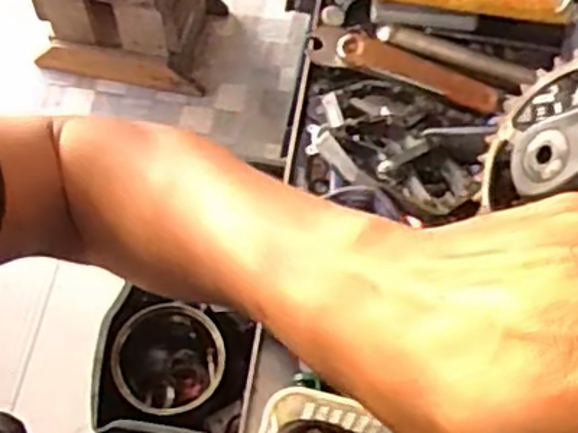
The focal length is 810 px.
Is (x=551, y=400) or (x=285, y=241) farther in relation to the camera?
(x=285, y=241)

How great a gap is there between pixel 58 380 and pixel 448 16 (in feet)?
3.265

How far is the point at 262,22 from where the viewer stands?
6.106 feet

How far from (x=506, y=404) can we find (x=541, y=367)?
0.043ft

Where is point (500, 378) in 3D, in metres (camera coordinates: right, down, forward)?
(0.051, 0.039, 0.202)

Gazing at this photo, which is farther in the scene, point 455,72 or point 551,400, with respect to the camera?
point 455,72

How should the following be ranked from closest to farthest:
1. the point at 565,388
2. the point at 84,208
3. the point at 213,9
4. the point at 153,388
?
the point at 565,388 < the point at 84,208 < the point at 153,388 < the point at 213,9

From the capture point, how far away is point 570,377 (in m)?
0.189

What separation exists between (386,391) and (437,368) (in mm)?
27

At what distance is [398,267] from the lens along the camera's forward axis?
10.14 inches

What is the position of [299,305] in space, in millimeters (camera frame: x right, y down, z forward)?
(3, 30, 273)

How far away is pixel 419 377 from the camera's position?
8.80 inches

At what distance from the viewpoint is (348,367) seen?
0.841 ft

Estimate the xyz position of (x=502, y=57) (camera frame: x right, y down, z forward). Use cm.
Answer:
(19.9, -15.0, 77.0)

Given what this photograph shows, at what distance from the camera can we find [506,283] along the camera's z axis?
218 millimetres

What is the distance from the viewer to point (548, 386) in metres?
0.192

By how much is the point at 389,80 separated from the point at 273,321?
50.6 centimetres

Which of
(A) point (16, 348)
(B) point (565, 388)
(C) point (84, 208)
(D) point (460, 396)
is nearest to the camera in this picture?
(B) point (565, 388)

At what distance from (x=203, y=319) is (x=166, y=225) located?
42.3cm

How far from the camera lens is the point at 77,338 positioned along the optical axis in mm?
1434

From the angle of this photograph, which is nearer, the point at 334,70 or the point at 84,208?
the point at 84,208

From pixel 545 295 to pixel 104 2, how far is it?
144.1cm

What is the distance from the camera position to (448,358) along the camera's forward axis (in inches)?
8.48
